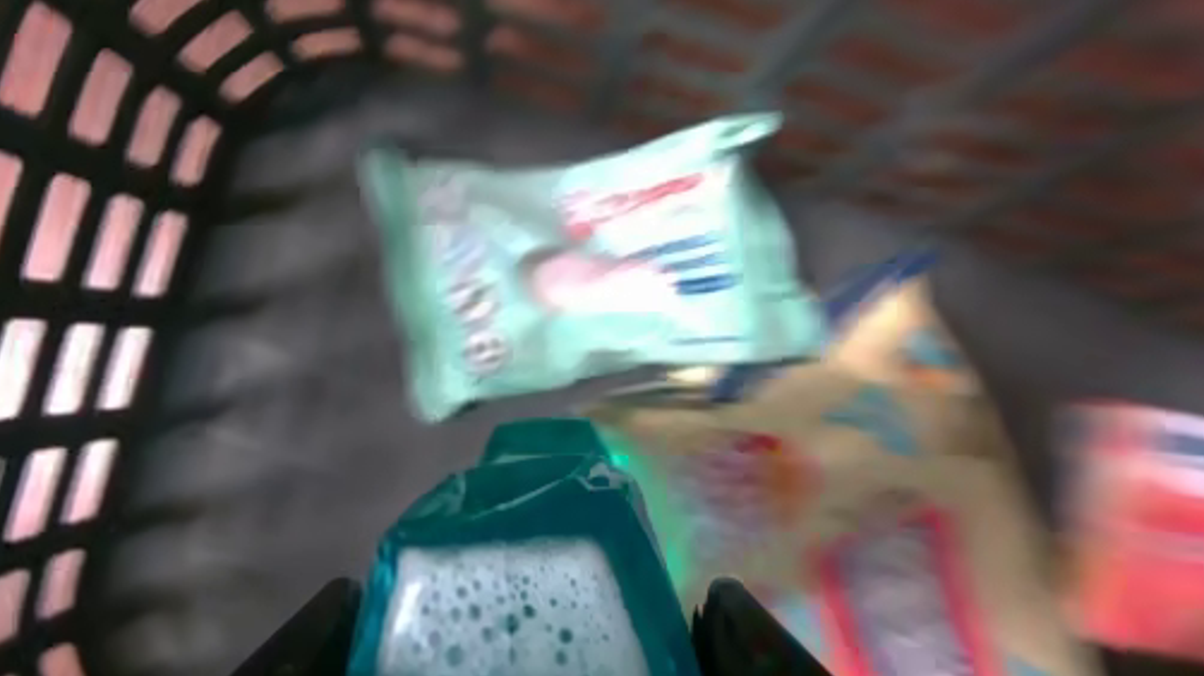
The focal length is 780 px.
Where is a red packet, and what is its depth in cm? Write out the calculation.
Pixel: (1174, 530)
Opposite edges: (1168, 411), (1168, 655)
Size in pixels = 655 - 411 = 244 px
True size ≈ 7.3 cm
Distance from the camera = focal length · true size / size in pixels = 780 · 7.3 / 244 = 23.3 cm
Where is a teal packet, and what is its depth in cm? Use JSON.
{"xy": [519, 578], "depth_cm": 8.1}
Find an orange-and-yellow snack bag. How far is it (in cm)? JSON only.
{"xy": [876, 545], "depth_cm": 22.4}
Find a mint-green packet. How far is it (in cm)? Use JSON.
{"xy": [584, 252], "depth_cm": 21.9}
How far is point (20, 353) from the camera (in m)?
0.18
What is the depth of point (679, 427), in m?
0.23
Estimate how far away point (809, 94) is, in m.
0.18
